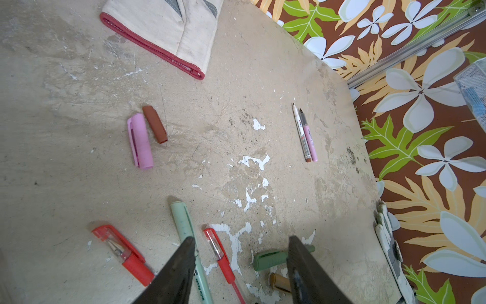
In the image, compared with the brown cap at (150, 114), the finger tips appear lower.
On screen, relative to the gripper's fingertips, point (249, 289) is lower.
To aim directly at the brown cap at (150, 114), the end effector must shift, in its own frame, up.
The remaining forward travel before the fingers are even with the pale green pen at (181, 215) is 7.1 centimetres.
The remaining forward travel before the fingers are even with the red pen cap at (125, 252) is 3.5 centimetres.
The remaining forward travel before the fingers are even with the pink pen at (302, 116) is 33.4 centimetres.
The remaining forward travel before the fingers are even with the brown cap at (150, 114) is 12.8 centimetres.
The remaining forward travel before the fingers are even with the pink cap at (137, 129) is 11.0 centimetres.
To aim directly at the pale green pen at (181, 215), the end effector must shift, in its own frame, down.
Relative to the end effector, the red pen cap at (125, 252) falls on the left.
